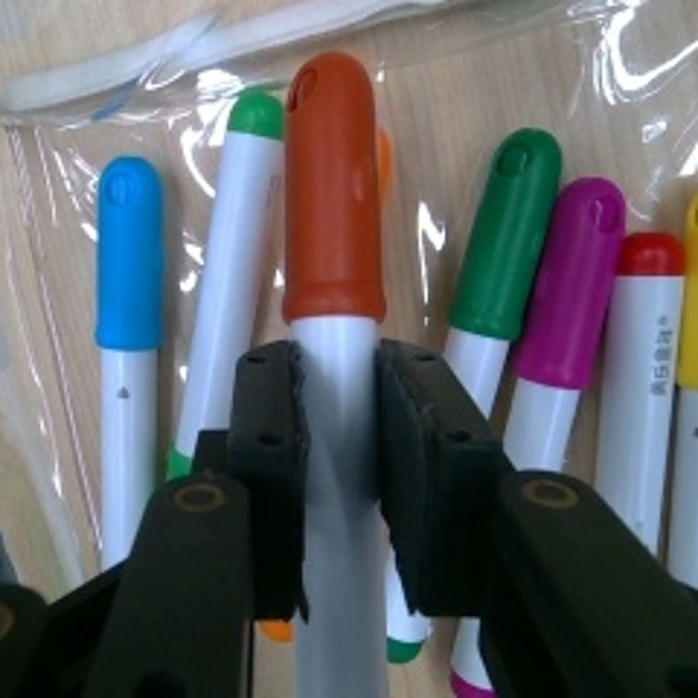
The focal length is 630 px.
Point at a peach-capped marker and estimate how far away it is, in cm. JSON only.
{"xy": [335, 292], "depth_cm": 12.0}
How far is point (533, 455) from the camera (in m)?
0.148
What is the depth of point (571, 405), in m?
0.145
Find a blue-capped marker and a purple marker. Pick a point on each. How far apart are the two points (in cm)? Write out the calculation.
Blue-capped marker: pixel (129, 187), depth ≈ 15.2 cm
Purple marker: pixel (571, 295), depth ≈ 14.0 cm
Gap across the image ≈ 10.5 cm
Depth gap = 15.2 - 14.0 = 1.2 cm
Straight-line distance = sqrt(gap across the image^2 + depth gap^2) = sqrt(10.5^2 + 1.2^2) = 10.6 cm
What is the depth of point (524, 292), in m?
0.142
